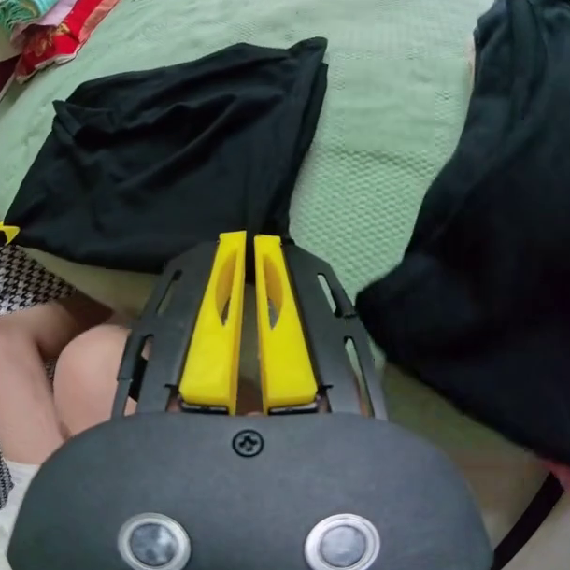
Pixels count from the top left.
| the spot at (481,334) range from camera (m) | 0.091 |
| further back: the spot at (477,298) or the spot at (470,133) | spot at (470,133) |
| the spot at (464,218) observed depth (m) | 0.096 |
